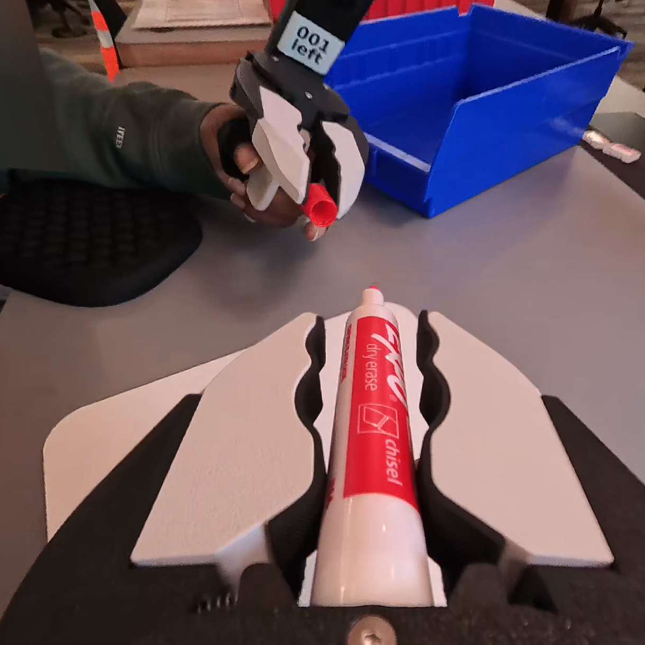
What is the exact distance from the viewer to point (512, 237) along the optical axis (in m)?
0.359

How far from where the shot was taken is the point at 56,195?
399 millimetres

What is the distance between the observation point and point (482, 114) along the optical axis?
32.8 cm

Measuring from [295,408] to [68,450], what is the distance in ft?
0.669

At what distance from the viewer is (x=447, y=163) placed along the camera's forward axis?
34.1 cm

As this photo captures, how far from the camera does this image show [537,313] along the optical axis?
11.57 inches

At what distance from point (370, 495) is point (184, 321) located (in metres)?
0.262

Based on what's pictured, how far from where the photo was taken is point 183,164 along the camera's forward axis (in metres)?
0.366

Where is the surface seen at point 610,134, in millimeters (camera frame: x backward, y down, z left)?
(-504, -234, -365)

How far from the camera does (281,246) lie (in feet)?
1.202

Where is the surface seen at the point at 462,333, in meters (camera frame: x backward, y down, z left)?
(-0.112, 0.003, -0.039)

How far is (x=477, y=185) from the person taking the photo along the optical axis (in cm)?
39.8

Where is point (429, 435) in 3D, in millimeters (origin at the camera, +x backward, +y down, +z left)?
(-80, 22, -22)

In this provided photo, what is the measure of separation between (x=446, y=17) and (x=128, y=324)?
50.7 centimetres

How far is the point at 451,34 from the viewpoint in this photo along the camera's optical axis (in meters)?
0.533
